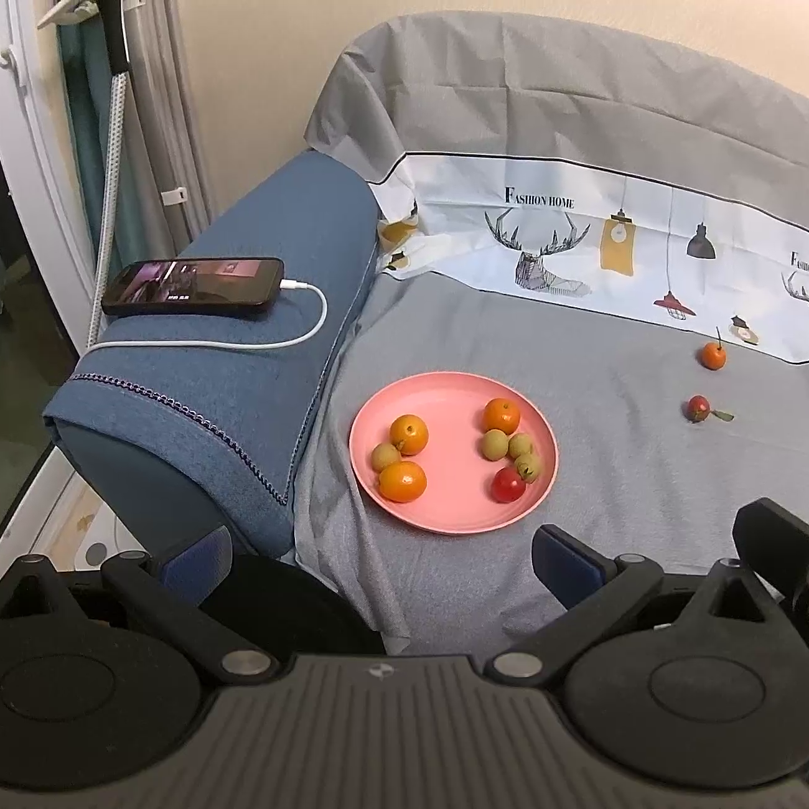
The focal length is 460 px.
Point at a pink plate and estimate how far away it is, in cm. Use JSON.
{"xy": [450, 400], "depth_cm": 49.7}
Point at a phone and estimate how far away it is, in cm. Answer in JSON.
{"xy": [243, 287], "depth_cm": 37.2}
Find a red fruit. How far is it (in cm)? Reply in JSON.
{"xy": [506, 487], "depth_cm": 40.4}
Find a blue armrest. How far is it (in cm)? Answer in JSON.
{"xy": [167, 430], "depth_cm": 28.3}
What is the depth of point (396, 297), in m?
0.647
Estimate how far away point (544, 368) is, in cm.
55.1
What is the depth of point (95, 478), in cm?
32.4
